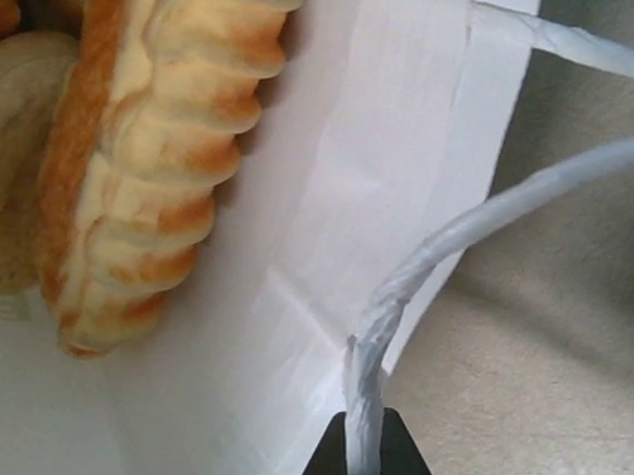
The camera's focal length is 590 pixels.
**Question:** Pixel x=430, y=259 or pixel x=604, y=405, which one's closer?
**Answer:** Pixel x=604, y=405, by the look of it.

**Question:** Find the real distance, not the image one, between pixel x=541, y=179 and pixel x=125, y=255. Round it.
**Answer:** Looks like 11cm.

**Question:** So how far away from us is pixel x=125, y=255 in this picture? Round it.
**Answer:** Pixel x=125, y=255 sits about 16cm away.

**Question:** When you look at this photo, can you tell me which of the two, pixel x=81, y=177 or pixel x=631, y=81, is positioned farther away from the camera that took it?
**Answer:** That would be pixel x=81, y=177.

**Question:** Tell me the distance from the viewpoint to pixel x=541, y=179. Round it.
**Answer:** 12cm or so.

**Question:** What's the range from the camera to pixel x=144, y=250? Round it.
**Answer:** Approximately 16cm.

**Question:** dist pixel x=144, y=250 to pixel x=430, y=259? Round it.
**Answer:** Around 8cm, point to point.

**Question:** Q: distance between pixel x=81, y=177 and pixel x=631, y=81? Round it.
**Answer:** I get 14cm.

